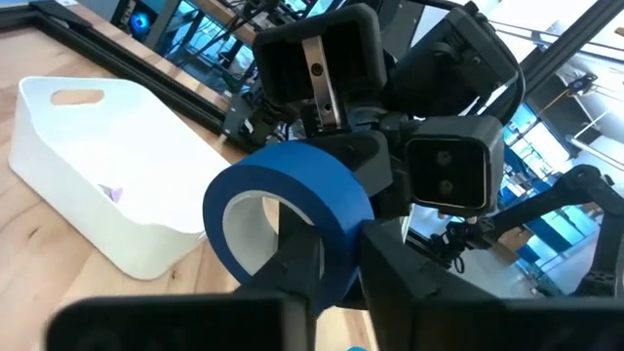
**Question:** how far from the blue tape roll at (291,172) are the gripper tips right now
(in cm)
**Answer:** 2.8 cm

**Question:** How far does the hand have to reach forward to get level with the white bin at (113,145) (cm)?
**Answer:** 27.2 cm

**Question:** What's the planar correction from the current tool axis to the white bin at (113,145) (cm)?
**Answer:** 25.4 cm left and 3.7 cm down

